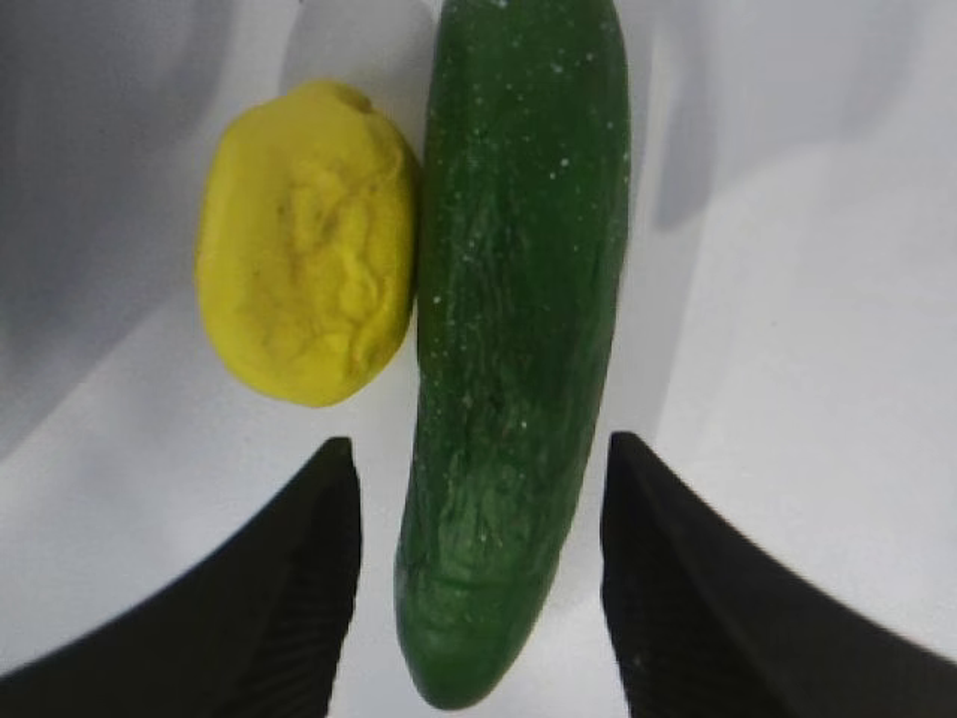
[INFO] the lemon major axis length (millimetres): 67
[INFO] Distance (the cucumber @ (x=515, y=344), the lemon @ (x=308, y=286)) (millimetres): 42
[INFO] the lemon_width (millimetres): 43
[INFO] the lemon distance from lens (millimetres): 142
